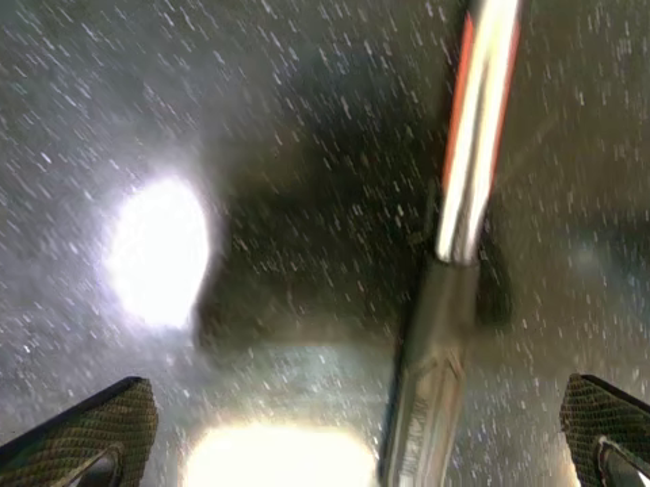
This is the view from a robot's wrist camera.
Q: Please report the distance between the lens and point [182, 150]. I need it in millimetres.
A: 106 millimetres from the camera.
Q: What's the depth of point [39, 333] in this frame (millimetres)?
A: Depth: 121 millimetres.
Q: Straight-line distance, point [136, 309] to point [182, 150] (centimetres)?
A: approx 4.3 centimetres
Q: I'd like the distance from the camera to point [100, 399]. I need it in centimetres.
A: Close to 8.5 centimetres.
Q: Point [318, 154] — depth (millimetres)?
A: Maybe 104 millimetres.
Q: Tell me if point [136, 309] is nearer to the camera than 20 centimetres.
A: Yes.
